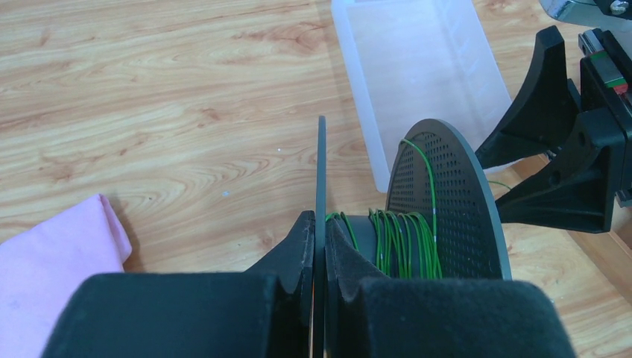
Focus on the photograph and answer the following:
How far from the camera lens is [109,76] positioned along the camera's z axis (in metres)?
0.412

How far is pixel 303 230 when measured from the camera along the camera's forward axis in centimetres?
11.9

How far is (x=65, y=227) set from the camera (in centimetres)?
32.1

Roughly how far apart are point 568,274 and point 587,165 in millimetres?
292

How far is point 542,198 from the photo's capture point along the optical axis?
0.695 ft

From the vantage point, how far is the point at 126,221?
14.29 inches

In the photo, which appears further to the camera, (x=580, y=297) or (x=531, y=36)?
(x=531, y=36)

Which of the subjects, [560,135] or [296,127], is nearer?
[560,135]

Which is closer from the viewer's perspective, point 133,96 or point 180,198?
point 180,198

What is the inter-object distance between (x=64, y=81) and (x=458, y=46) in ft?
1.741

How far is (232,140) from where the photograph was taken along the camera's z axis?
399 mm

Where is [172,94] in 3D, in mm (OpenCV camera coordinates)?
(-192, -113, 411)

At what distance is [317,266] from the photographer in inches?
4.04

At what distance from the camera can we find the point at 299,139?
40.6cm

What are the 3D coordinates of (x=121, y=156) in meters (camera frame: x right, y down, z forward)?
(-0.240, -0.030, 0.383)

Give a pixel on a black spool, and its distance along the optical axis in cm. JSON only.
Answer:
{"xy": [447, 216], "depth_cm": 15.2}

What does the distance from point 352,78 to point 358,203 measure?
6.33 inches

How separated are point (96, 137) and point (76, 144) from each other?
0.078ft
